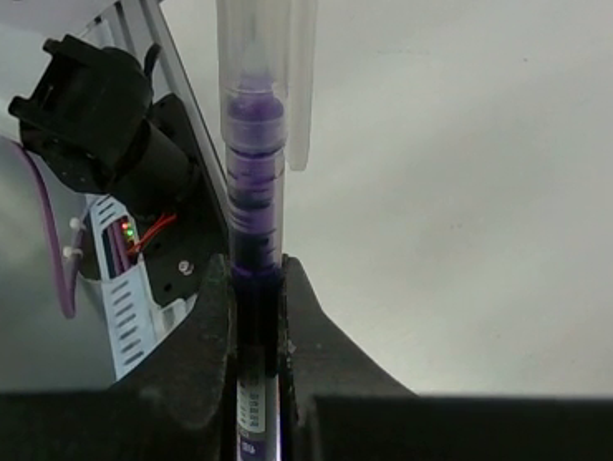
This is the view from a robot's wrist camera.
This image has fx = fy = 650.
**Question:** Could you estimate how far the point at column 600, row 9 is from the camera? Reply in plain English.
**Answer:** I'd estimate 41.3 centimetres.

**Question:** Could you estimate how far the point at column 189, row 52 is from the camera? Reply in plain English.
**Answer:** I'd estimate 60.1 centimetres.

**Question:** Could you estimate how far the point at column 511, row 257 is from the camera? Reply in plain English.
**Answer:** I'd estimate 37.0 centimetres.

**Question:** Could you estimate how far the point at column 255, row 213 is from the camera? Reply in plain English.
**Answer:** I'd estimate 10.7 centimetres.

